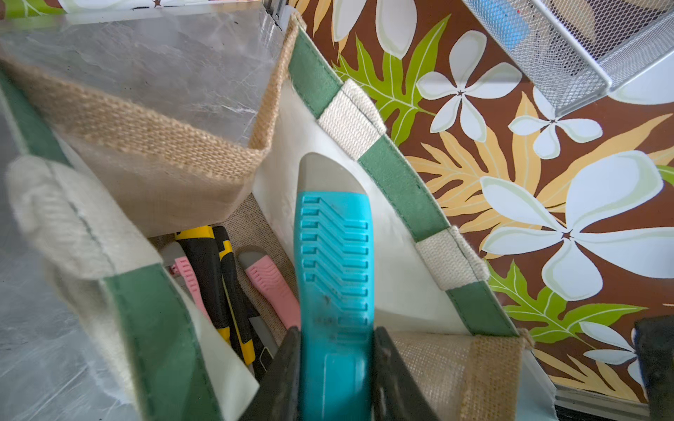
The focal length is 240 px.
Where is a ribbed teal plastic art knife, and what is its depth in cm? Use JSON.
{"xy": [333, 215], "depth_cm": 9.5}
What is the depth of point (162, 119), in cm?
9.3
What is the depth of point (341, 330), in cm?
8.6
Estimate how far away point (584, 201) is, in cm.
34.3
